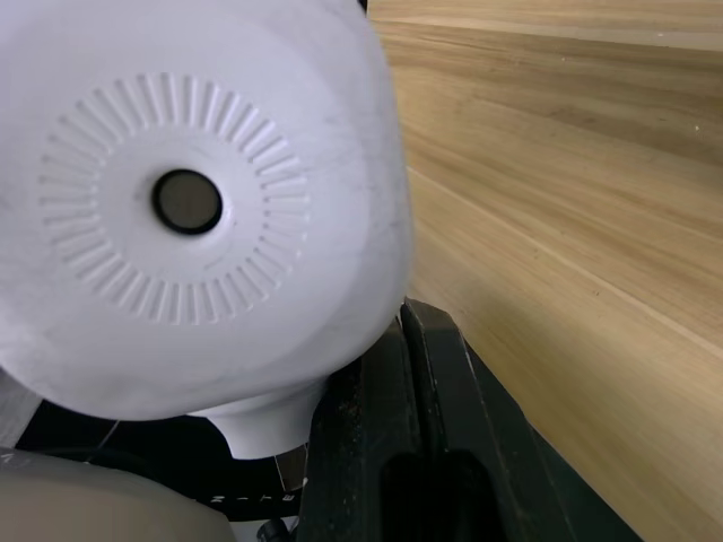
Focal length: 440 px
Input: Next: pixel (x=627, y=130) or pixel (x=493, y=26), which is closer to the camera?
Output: Pixel (x=627, y=130)
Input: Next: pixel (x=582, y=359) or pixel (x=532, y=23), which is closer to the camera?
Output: Pixel (x=582, y=359)
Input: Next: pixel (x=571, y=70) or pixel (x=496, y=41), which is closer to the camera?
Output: Pixel (x=571, y=70)
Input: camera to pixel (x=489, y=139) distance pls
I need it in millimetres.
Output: 356 millimetres
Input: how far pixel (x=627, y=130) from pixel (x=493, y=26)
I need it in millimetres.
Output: 176 millimetres
